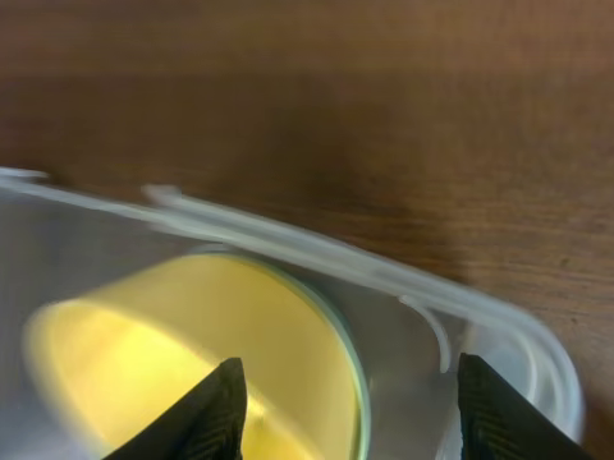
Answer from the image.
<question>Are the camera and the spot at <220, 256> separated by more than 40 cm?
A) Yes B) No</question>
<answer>B)</answer>
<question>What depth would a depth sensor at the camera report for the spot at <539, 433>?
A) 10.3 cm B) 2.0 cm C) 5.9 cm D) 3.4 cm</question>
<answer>C)</answer>
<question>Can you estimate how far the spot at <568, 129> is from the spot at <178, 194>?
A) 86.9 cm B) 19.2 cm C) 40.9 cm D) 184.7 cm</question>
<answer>B)</answer>
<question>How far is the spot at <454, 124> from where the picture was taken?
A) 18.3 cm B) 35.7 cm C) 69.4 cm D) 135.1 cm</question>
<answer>A)</answer>
